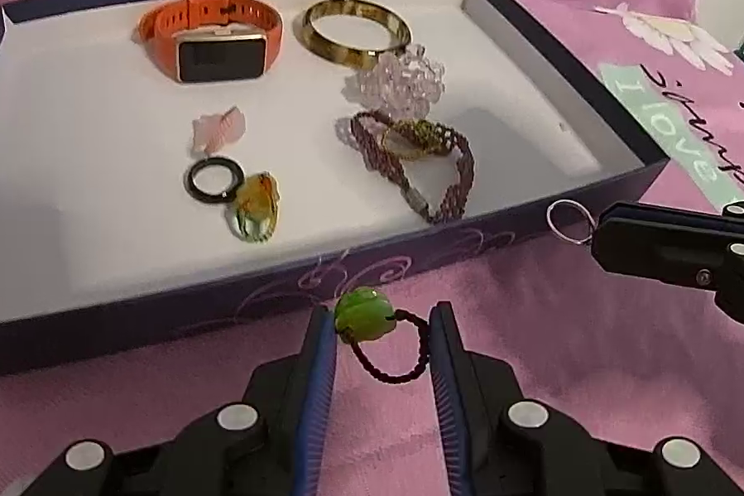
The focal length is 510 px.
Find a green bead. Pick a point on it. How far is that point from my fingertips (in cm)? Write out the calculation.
Where the fingertips would meet: pixel (377, 323), depth ≈ 13.1 cm
Green bead: pixel (362, 315), depth ≈ 12.3 cm
Forward = object depth − fingertip depth = 12.3 − 13.1 = -0.8 cm
Right of the fingertips ≈ -0.4 cm
Down from the fingertips ≈ -0.4 cm
Total distance = √(forward² + right² + down²) = √((-0.8)² + (-0.4)² + (-0.4)²) = 1.0 cm
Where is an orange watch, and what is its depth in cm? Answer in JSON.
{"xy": [192, 39], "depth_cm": 21.0}
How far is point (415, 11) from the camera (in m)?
0.315
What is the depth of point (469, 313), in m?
0.178
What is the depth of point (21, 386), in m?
0.121
